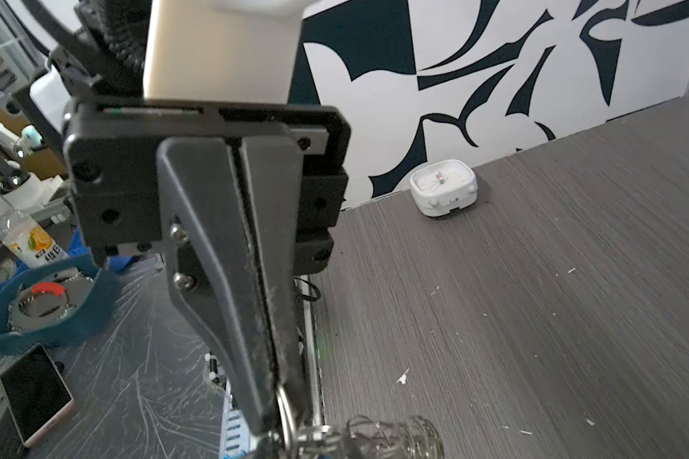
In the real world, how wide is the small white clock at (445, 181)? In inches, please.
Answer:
Around 3.7 inches across.
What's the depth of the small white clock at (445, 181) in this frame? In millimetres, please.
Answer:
The small white clock at (445, 181) sits about 599 millimetres away.
